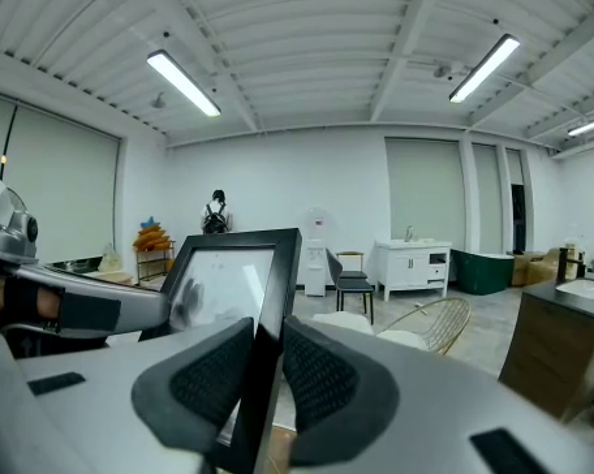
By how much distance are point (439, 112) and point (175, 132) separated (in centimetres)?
458.8

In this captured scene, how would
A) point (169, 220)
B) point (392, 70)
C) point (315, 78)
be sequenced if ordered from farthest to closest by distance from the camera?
point (169, 220), point (315, 78), point (392, 70)

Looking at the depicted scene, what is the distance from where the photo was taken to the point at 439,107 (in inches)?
92.83

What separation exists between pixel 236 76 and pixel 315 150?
160.1 centimetres

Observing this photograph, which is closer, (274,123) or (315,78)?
(315,78)

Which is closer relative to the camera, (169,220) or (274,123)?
(274,123)

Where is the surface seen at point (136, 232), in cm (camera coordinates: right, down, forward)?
(-255.1, -3.5, 252.5)

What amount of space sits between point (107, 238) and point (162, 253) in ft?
3.32

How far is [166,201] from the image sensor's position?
10.302 feet

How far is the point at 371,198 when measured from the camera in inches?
114.87

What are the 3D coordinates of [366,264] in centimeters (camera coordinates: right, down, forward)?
(107.2, 43.5, 298.1)

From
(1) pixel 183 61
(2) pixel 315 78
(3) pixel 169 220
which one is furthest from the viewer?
(3) pixel 169 220

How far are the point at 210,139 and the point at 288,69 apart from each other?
1960mm

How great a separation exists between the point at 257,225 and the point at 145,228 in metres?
1.86

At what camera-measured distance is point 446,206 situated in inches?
114.68

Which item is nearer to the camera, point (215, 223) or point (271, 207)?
point (215, 223)

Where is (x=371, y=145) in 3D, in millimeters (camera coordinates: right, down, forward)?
(1221, -1437, 2874)

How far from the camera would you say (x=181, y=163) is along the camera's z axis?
3.09m

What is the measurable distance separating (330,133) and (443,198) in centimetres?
217.4

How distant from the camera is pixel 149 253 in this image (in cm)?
277.9

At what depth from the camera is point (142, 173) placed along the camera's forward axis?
2.56 meters

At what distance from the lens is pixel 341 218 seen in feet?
9.75

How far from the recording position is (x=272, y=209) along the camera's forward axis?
3.05m
